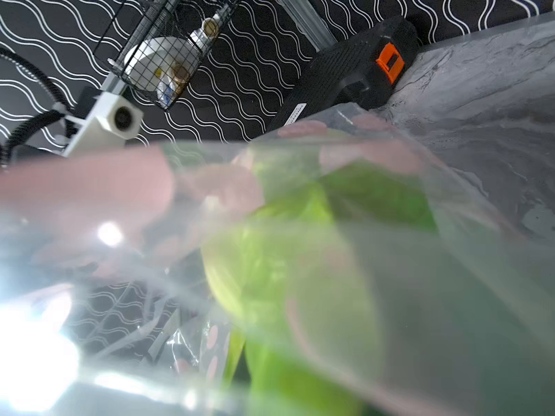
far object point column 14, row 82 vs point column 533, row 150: point column 14, row 82
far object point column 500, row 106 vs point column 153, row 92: point column 153, row 92
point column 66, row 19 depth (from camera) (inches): 16.6
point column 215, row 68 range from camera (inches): 21.1
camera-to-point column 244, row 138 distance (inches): 23.9
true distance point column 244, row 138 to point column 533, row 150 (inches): 20.5
